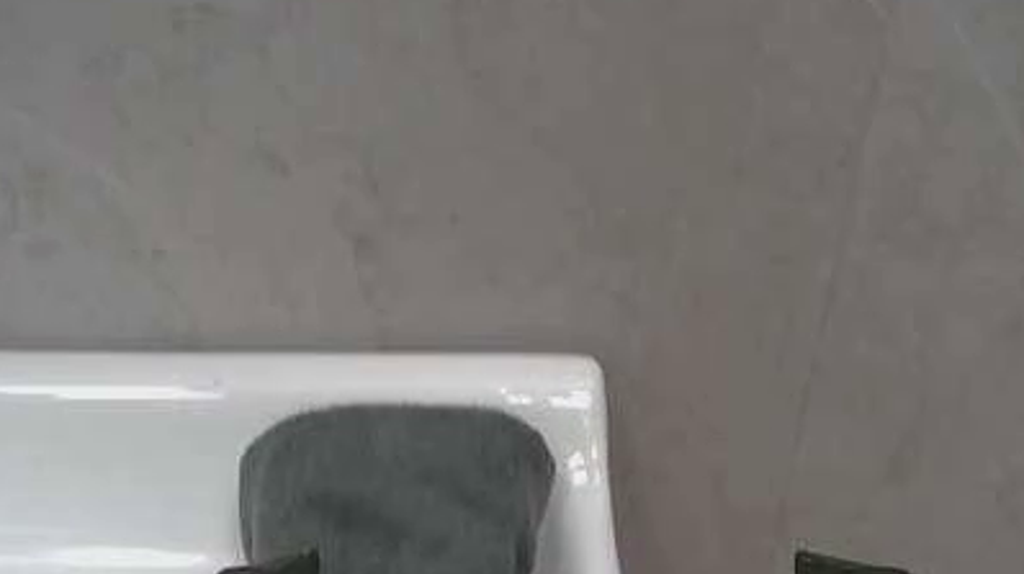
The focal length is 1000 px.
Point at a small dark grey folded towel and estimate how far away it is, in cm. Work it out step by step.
Pixel: (397, 510)
Edges: (240, 531), (539, 531)
Span in the image = 539 - 240 = 299 px
True span ~ 8.3 cm
Depth = focal length * true span / span in the image = 1000 * 8.3 / 299 = 27.8 cm
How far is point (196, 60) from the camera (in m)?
0.282
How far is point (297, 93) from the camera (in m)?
0.288
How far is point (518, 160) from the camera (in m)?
0.302
